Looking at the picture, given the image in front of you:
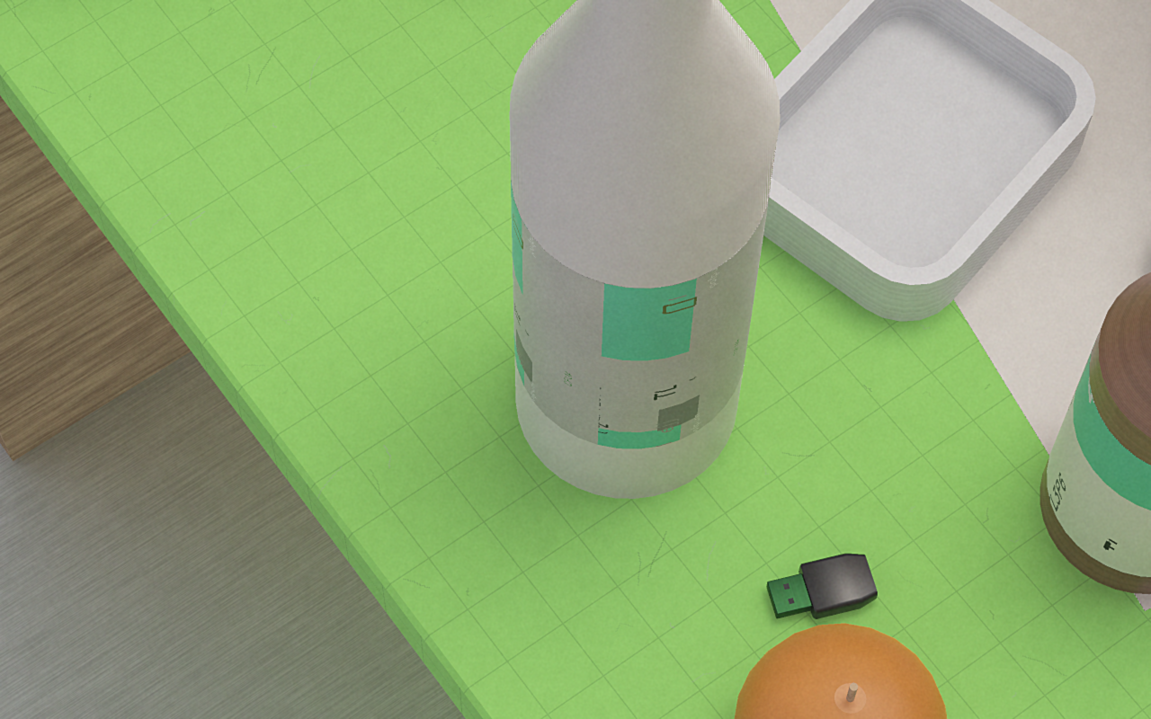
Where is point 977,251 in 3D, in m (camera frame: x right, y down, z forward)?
(0.138, -0.037, 0.925)

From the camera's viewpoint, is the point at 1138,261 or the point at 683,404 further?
the point at 1138,261

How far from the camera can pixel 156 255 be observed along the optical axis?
94.7cm

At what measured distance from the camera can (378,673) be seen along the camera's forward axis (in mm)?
1635

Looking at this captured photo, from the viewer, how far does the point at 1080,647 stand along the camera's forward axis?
0.89 meters

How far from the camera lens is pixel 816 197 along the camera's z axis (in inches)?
37.65

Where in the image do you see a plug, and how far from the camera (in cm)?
(825,587), 88.5 cm

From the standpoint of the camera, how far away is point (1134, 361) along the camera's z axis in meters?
0.80

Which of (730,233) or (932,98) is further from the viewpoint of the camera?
(932,98)

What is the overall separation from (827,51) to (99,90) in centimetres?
26.3

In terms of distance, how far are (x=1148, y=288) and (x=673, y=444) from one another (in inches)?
6.37

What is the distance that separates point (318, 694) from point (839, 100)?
0.76m

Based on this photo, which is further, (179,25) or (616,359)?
(179,25)

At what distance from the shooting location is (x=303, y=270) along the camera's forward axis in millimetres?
945

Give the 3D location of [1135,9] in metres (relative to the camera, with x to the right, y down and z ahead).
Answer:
(0.207, -0.129, 0.997)

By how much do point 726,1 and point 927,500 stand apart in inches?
8.27

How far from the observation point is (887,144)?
38.05 inches

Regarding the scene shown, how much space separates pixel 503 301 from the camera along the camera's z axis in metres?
0.94
